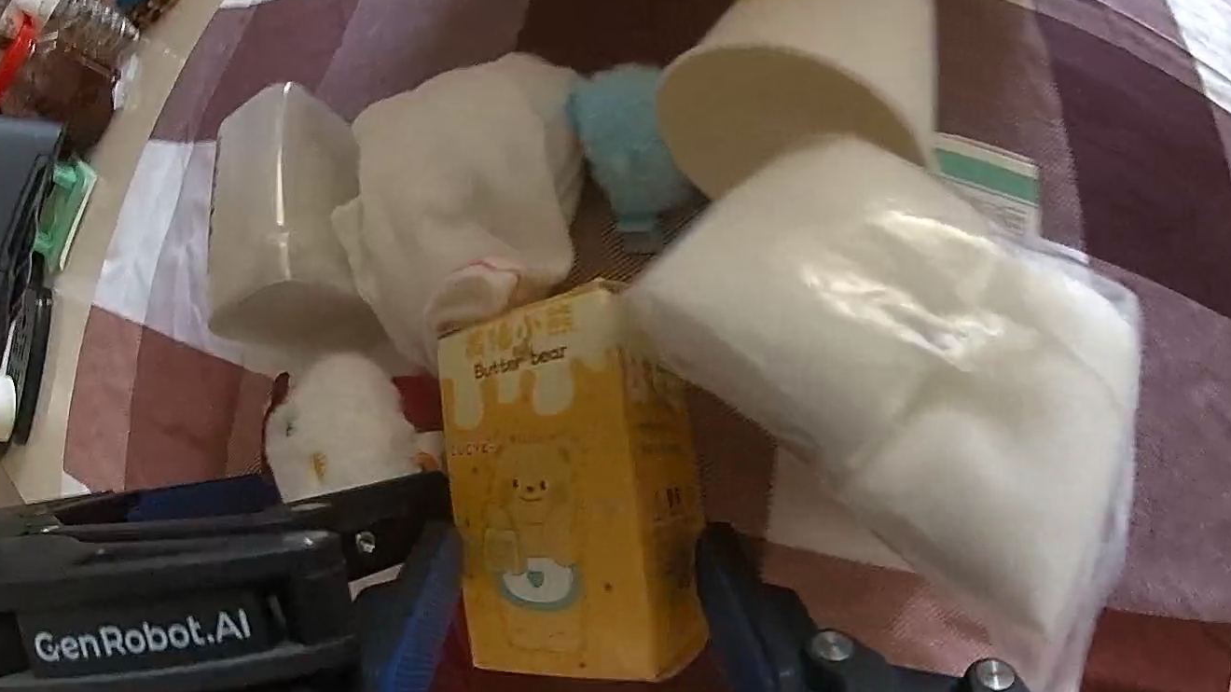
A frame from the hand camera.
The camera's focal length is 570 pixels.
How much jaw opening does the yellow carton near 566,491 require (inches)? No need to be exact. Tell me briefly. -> The real width of the yellow carton near 566,491 is roughly 2 inches.
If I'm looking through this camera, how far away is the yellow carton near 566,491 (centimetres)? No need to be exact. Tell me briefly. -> The yellow carton near 566,491 lies at roughly 11 centimetres from the camera.
